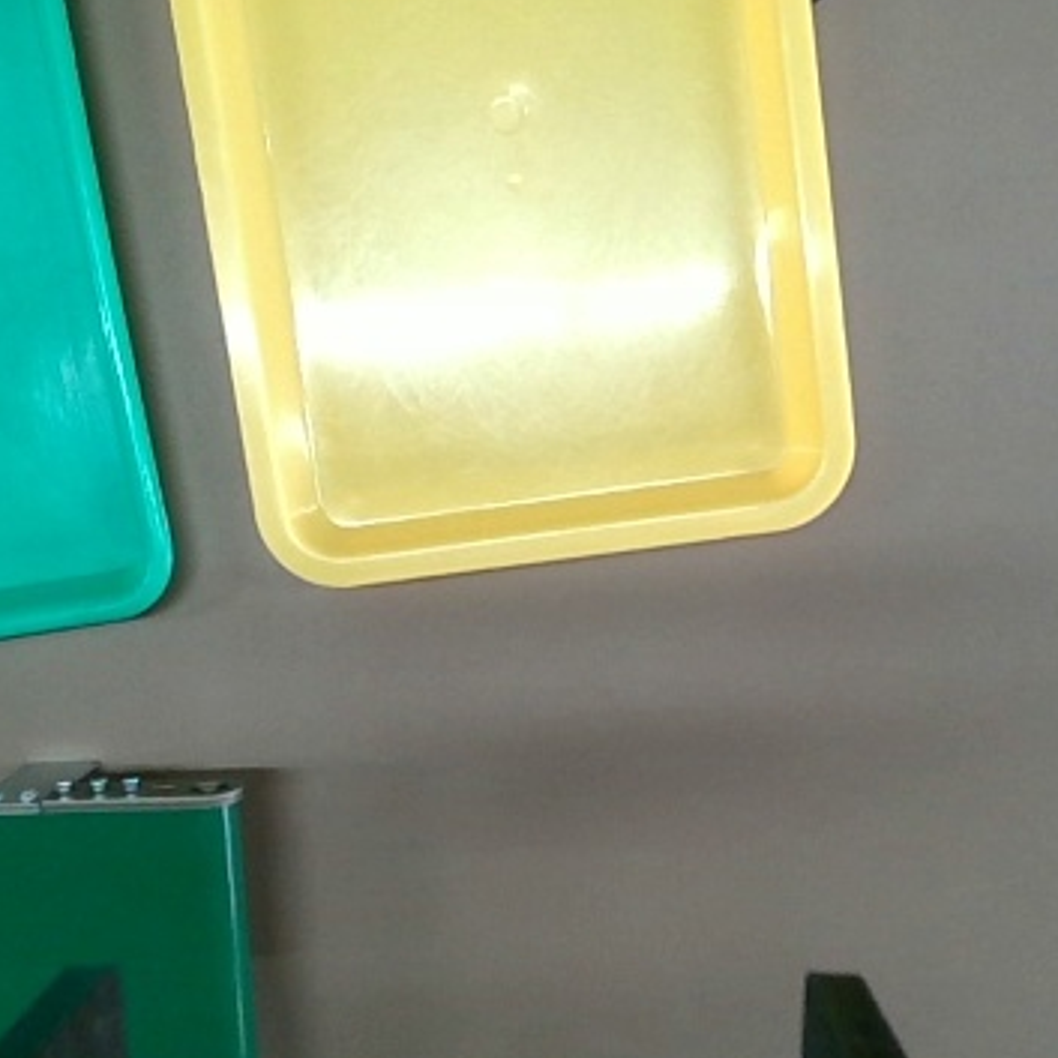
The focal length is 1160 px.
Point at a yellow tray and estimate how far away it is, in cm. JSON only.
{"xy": [505, 109], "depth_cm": 50.9}
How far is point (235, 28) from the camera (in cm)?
49.9
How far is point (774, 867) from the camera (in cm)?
55.5
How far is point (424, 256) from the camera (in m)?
0.52
